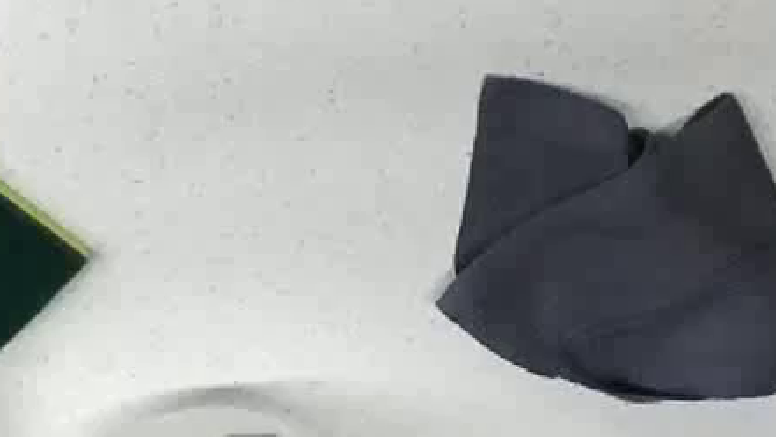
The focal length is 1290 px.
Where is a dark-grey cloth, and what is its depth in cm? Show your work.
Pixel: (629, 288)
Edges: (619, 394), (641, 133)
Size in pixels = sqrt((641 - 619)^2 + (394 - 133)^2) = 262 px
Actual size: about 13.3 cm
Distance from the camera = focal length * actual size / size in pixels = 1290 * 13.3 / 262 = 65.5 cm
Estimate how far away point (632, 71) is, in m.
0.620
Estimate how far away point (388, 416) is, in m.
0.708
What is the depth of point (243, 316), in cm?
66.1
